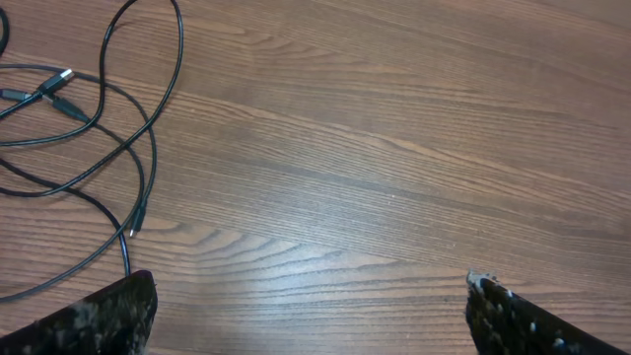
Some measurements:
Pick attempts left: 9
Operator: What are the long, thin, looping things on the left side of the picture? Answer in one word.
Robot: Cables
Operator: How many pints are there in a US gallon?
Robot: Eight pints
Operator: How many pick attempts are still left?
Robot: There are 9 pick attempts left.
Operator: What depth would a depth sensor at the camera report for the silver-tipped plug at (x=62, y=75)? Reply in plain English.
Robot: 362 millimeters.
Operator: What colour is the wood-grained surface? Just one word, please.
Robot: Brown
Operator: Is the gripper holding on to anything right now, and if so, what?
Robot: No, the gripper isn't holding anything.
